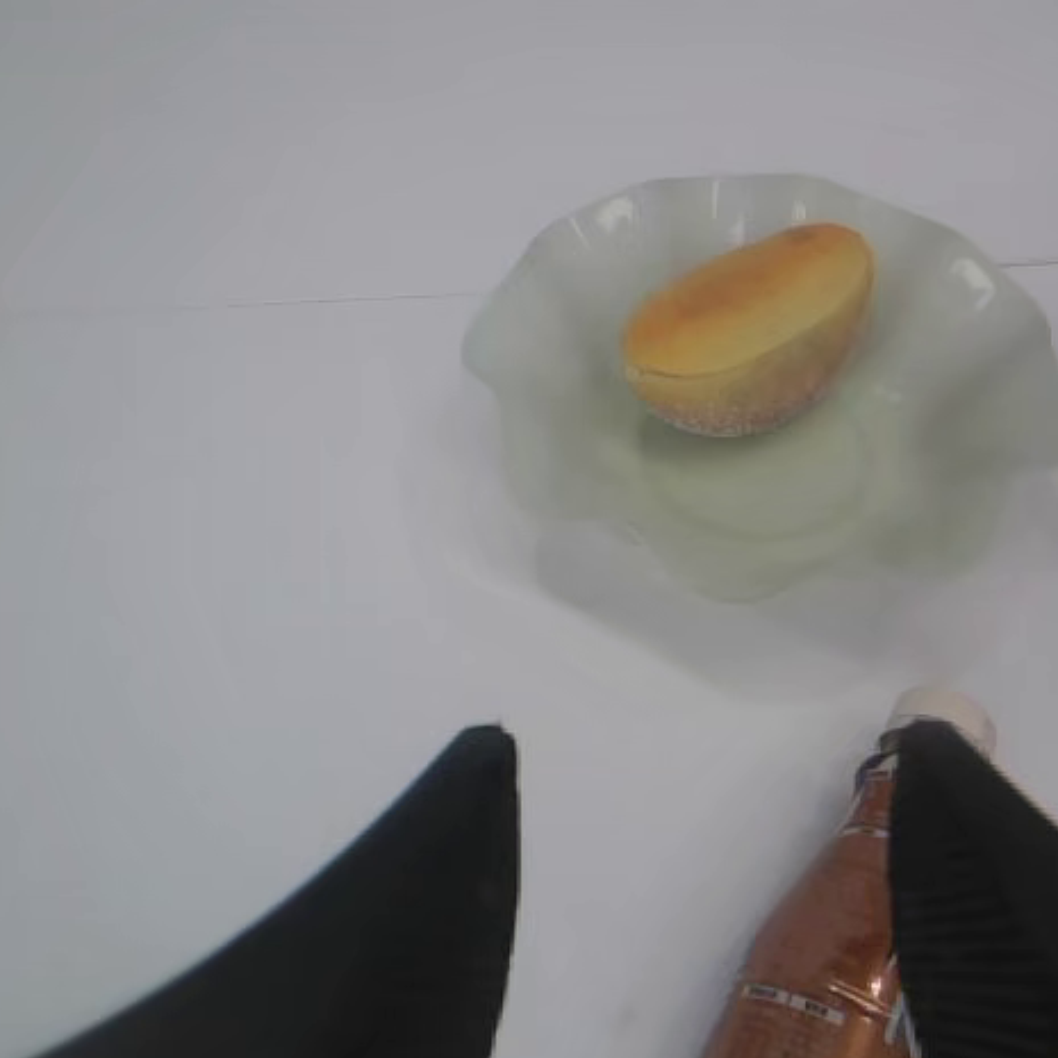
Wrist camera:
To put the bread at the brown plastic coffee bottle, which way in the frame must it move? Choose up or down.
[A] up
[B] down
[B]
Is the measured width of the bread below 0.1 meters?
[A] Yes
[B] No
[A]
Toward the brown plastic coffee bottle: does the bread go closer to the camera or farther from the camera?
[A] closer
[B] farther
[A]
